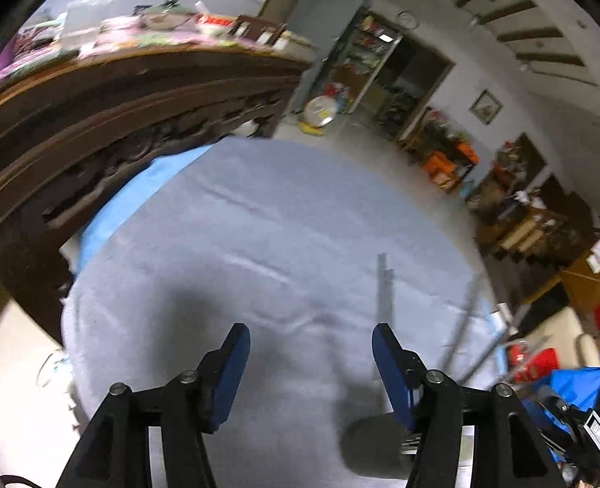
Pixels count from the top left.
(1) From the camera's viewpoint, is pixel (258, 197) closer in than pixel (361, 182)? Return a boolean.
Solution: True
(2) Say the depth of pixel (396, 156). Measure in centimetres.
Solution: 348.0 centimeters.
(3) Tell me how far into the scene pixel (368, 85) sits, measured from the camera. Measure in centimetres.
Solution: 361.5 centimeters.
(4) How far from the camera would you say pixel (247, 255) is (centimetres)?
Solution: 32.3 centimeters.
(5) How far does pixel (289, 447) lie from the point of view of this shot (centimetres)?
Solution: 18.5 centimeters.
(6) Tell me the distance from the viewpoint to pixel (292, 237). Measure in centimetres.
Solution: 38.3 centimeters.
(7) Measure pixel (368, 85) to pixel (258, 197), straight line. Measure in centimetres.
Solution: 438.0 centimeters.
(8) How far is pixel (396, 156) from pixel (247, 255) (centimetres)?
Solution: 377.3 centimeters.
